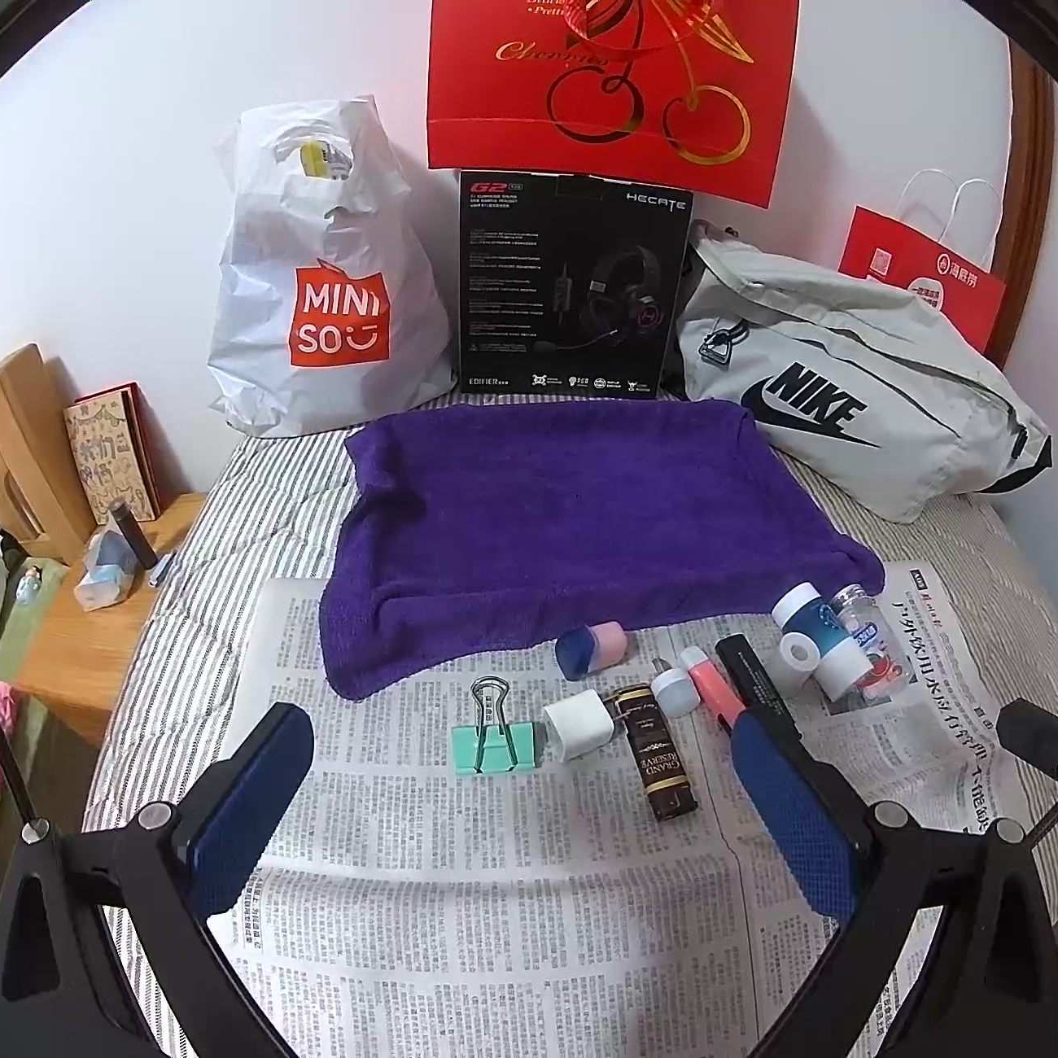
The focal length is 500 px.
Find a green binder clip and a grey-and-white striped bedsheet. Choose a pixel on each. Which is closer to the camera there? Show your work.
Green binder clip: at (483, 747), depth: about 23.9 cm
Grey-and-white striped bedsheet: at (276, 509), depth: about 37.4 cm
Compare the depths: 23.9 < 37.4
Closer: green binder clip
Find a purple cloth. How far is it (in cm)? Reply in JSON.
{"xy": [497, 526], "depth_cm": 35.8}
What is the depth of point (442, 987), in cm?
15.9
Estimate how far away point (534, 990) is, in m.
0.160
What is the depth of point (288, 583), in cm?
31.7
